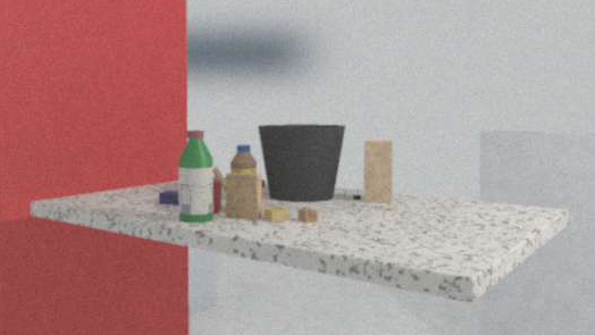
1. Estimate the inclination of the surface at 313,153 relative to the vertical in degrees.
9 degrees
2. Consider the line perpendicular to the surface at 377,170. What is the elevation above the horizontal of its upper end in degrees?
0 degrees
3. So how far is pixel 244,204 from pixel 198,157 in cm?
12 centimeters
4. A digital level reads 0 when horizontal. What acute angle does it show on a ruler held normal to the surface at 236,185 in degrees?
0 degrees
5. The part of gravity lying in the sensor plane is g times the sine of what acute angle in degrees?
84 degrees
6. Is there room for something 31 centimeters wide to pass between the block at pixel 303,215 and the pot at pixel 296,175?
no
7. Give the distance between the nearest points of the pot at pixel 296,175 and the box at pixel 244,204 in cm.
18 centimeters
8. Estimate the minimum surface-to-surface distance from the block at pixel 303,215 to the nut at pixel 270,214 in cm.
2 centimeters
